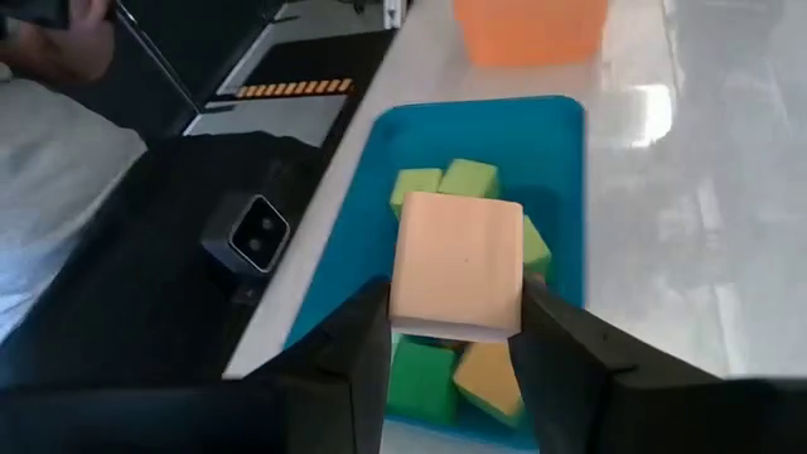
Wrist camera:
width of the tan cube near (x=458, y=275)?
Close to 1.2 in.
